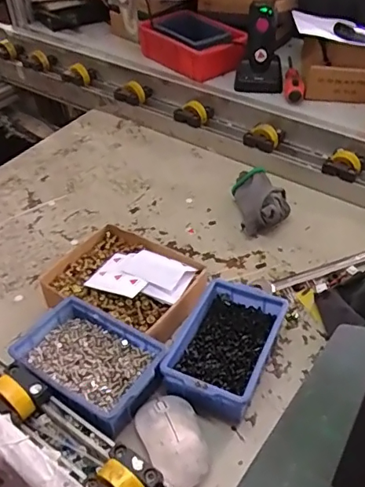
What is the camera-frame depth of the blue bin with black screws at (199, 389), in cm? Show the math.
Edges: (245, 284), (195, 406)
Physical size parallel to the image plane ≈ 14.6 cm
Size in the image = √((245 − 195)² + (406 − 284)²) = 132 px
Focal length ≈ 490 px
Depth = focal length × physical size ÷ size in the image = 490 × 14.6 ÷ 132 = 54.2 cm
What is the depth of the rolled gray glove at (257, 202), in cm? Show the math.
Edges: (250, 169), (269, 229)
Physical size parallel to the image plane ≈ 9.5 cm
Size in the image = √((269 − 250)² + (229 − 169)²) = 63 px
Depth = focal length × physical size ÷ size in the image = 490 × 9.5 ÷ 63 = 73.9 cm
